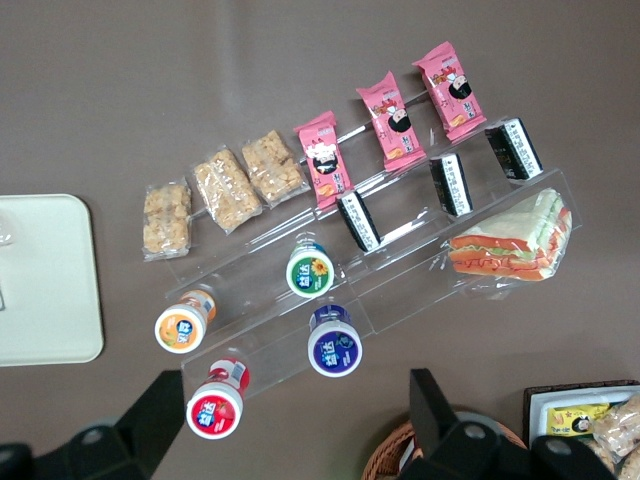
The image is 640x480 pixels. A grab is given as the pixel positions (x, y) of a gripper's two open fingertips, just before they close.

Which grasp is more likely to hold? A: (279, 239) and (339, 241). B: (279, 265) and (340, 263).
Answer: B

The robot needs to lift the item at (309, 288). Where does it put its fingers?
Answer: [[280, 269], [339, 268]]

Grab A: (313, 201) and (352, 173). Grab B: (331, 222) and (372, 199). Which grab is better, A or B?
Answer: B

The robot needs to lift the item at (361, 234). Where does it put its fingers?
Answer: [[338, 229], [374, 211]]

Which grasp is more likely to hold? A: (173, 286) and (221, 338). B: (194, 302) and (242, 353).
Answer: A

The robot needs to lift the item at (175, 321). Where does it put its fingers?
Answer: [[163, 301], [211, 341]]

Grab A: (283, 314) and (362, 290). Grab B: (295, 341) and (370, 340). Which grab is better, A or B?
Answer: B

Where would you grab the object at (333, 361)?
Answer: [[299, 346], [367, 335]]

